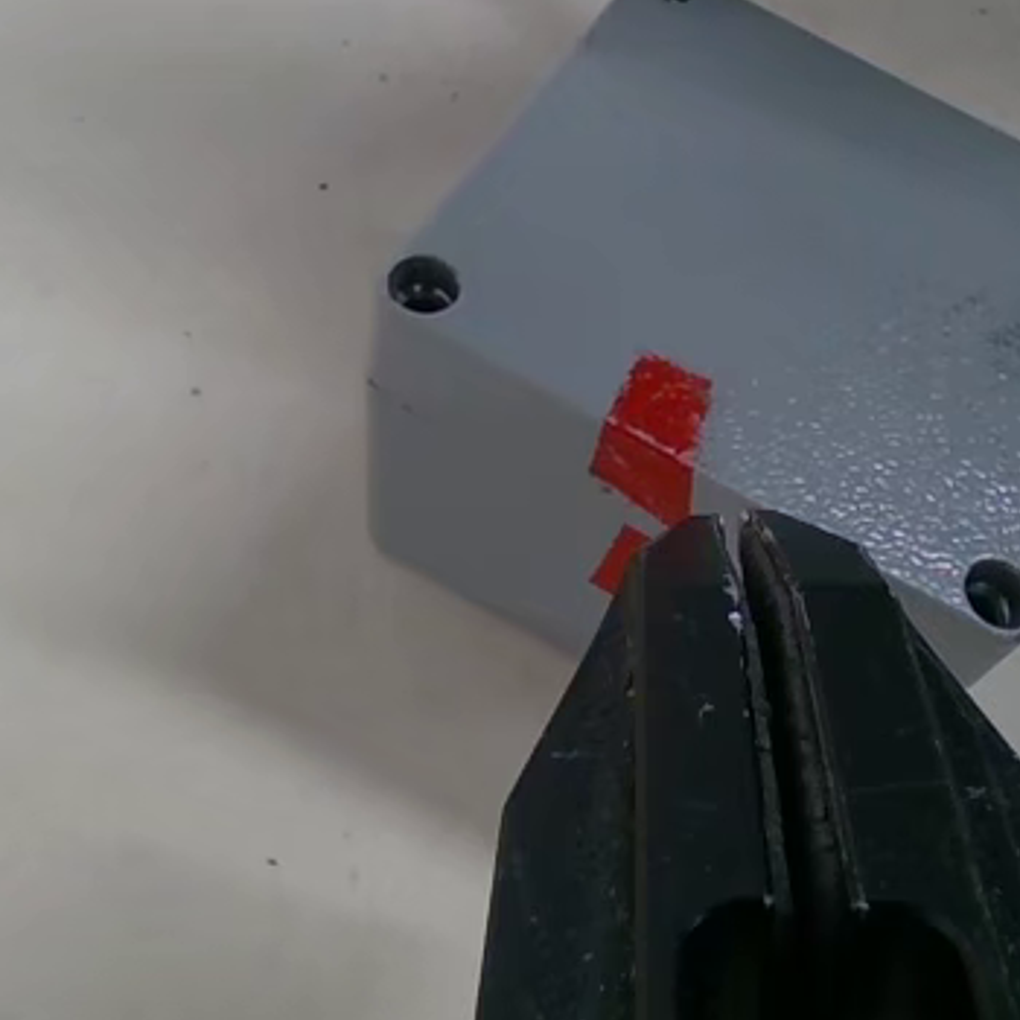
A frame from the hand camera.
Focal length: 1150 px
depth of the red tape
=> 4.5 in.
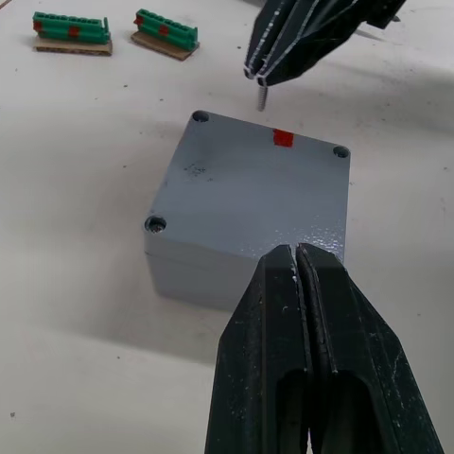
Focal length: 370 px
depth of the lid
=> 5.7 in.
